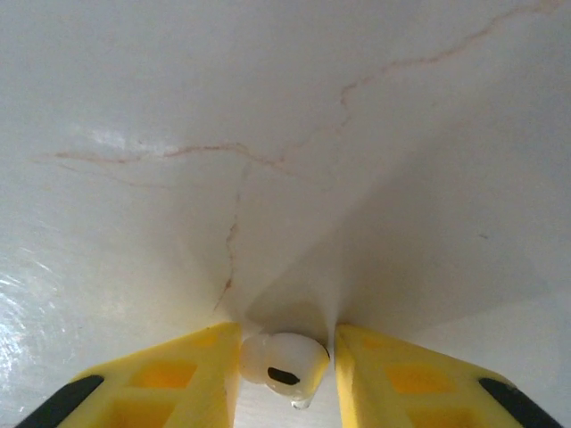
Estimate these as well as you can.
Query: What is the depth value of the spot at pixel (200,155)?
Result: 6.3 cm
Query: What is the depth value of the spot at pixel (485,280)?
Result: 7.6 cm
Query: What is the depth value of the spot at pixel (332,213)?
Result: 6.9 cm
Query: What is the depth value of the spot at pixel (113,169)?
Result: 6.6 cm
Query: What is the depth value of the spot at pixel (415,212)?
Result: 6.7 cm
